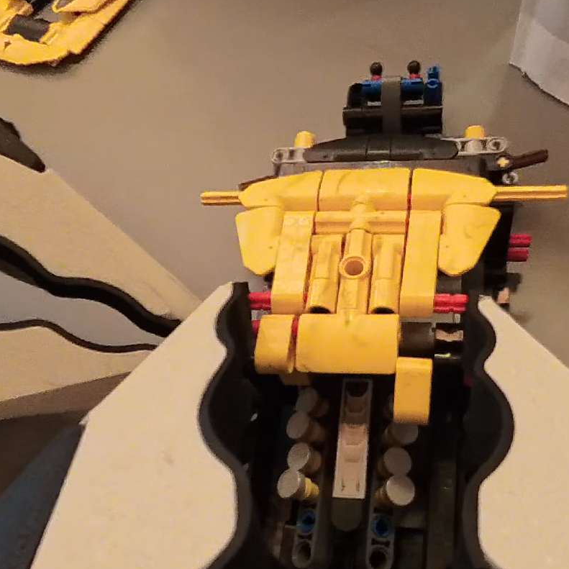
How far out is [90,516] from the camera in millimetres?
78

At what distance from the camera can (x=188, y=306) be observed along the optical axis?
0.16 meters

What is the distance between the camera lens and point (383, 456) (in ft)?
0.45

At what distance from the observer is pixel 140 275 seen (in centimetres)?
15.1

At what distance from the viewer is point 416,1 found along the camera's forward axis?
0.31 m

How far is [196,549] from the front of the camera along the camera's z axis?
7.0 centimetres

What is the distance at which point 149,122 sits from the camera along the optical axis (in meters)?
0.29

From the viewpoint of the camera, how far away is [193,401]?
0.322 feet

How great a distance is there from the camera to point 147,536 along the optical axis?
0.07 m
